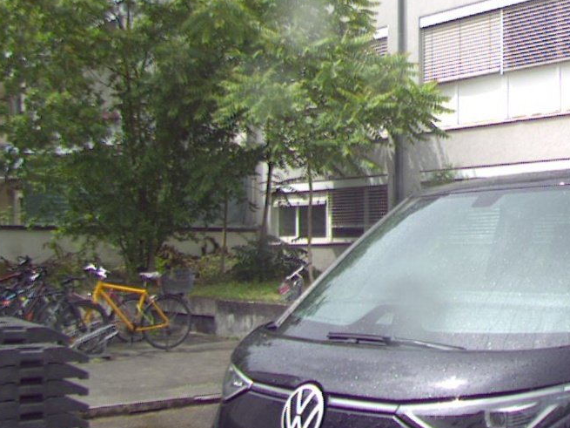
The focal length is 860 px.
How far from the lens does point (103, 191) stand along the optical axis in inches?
611

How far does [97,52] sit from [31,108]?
1722 mm

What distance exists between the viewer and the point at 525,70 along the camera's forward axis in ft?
51.4

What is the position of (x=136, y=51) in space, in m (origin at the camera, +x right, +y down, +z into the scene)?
(-2.43, -2.63, 15.35)

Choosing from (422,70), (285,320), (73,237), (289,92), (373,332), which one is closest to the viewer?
(373,332)

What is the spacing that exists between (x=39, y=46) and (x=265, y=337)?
1398 cm

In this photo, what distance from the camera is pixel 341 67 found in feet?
49.2

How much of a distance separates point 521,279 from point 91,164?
11663mm

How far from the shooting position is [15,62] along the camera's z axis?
14203 millimetres

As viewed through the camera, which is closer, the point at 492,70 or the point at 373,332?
the point at 373,332

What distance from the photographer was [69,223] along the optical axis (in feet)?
54.6

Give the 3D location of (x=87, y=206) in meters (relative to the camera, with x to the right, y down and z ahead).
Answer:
(-3.59, -0.12, 16.93)

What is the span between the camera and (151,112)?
51.6 feet

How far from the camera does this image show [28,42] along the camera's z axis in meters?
16.2

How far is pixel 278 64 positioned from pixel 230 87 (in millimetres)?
1688

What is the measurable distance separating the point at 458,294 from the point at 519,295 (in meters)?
0.47

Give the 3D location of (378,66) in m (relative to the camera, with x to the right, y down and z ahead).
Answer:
(1.64, -2.43, 14.88)

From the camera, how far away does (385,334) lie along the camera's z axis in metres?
3.17

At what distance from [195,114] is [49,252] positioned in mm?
6296

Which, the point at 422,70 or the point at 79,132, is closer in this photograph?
the point at 79,132

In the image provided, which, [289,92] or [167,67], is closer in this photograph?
[289,92]

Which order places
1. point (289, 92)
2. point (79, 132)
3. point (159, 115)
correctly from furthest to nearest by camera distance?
1. point (159, 115)
2. point (79, 132)
3. point (289, 92)

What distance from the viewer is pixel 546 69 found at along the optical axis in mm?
15292
